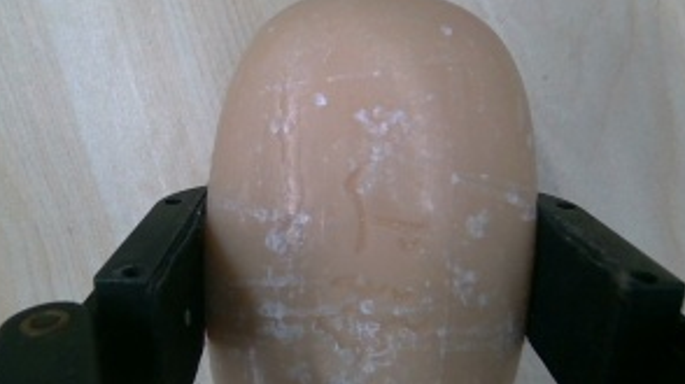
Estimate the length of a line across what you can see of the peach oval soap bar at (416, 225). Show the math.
Physical size ~ 4.8 cm
Edge pixels: (208, 225), (532, 225)
Size in the image = 532 - 208 = 324 px
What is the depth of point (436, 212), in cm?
6.8
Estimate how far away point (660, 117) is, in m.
0.132
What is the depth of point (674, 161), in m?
0.131
